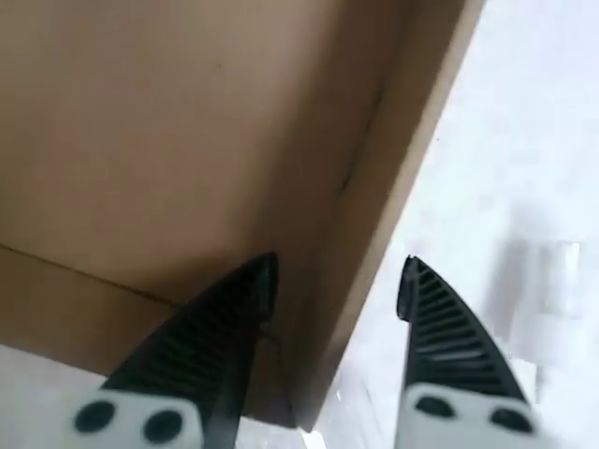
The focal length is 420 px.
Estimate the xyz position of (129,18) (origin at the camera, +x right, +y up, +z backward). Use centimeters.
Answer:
(-5.9, 6.9, -14.1)

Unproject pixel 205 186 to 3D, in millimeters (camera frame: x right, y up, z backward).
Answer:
(-35, 13, -146)

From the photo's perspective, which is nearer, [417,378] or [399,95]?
[417,378]

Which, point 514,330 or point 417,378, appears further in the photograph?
point 514,330

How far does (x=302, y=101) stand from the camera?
0.147 metres

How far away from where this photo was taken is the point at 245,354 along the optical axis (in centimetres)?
10.9

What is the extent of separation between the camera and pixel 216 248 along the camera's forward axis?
0.147m

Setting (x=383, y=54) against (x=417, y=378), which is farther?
(x=383, y=54)

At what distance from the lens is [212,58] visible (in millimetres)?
144

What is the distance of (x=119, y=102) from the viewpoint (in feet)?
0.465

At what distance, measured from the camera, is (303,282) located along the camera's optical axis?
0.151m

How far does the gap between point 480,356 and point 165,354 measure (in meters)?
0.067

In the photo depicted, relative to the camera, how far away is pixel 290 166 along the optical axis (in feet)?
0.485

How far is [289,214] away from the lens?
5.85 inches

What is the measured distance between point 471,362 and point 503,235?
85 millimetres

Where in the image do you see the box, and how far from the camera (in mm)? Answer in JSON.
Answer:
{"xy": [141, 141], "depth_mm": 143}

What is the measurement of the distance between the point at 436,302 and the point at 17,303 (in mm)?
116

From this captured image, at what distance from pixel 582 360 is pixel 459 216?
2.90 inches
